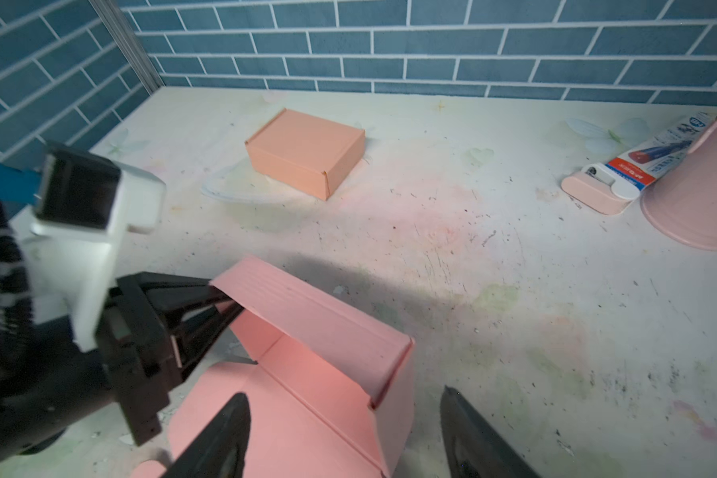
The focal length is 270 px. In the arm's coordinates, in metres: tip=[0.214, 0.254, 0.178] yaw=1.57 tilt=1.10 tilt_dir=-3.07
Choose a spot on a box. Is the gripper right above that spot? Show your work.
Box: pixel (304, 150)
Going straight down, the gripper lands at: (366, 436)
Offset right in the picture ≈ -0.065 m
Offset up in the picture ≈ 0.325 m
Picture right, in the arm's axes = (cos(yaw), sin(yaw)) = (cos(1.57), sin(1.57)) = (0.001, 1.000)
Picture up, in the arm's axes = (-sin(yaw), cos(yaw)) = (-1.000, 0.001)
Move = offset right · picture right + offset up · picture up = -0.065 · (0.001, 1.000) + 0.325 · (-1.000, 0.001) = (-0.325, -0.065) m
New position = tip + move = (0.214, 0.254) + (-0.325, -0.065) = (-0.111, 0.189) m
Length of the move = √((-0.325)² + (-0.065)²) = 0.331 m
Lined up (within 0.02 m)? 0.331 ≥ 0.02, so no
